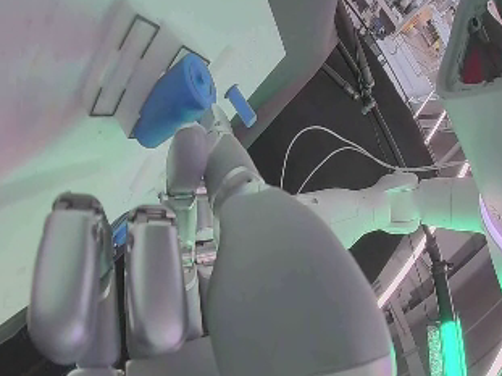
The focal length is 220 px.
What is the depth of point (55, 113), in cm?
9.1
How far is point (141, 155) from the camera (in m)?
0.21
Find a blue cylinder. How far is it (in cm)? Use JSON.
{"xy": [184, 92], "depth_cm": 11.9}
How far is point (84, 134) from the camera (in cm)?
12.3
